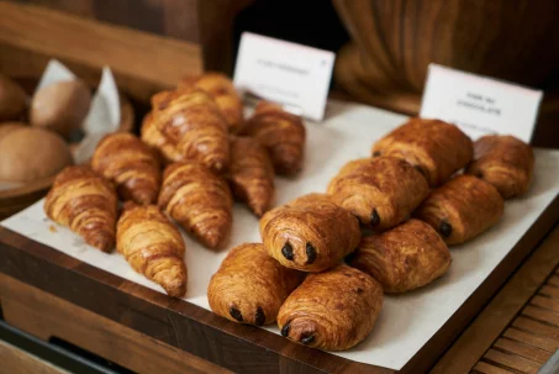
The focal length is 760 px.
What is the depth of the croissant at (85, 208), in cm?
113.4
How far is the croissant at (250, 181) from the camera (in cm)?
121.2
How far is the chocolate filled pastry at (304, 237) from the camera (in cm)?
94.7
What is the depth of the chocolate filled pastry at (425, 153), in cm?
117.4
